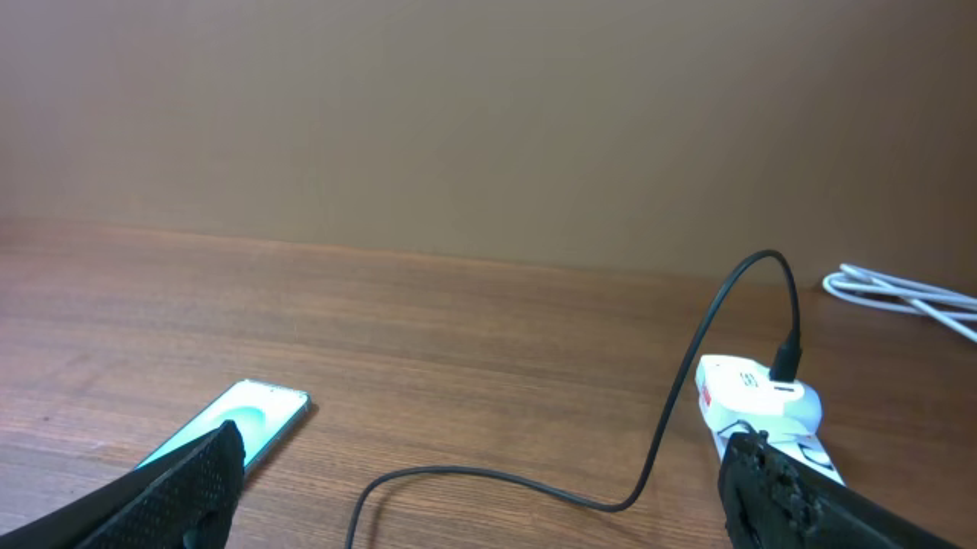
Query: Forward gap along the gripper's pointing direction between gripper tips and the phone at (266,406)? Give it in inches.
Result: approximately 8.7 inches
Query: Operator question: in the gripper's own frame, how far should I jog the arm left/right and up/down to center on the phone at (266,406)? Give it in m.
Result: 0.164 meters to the left / 0.173 meters down
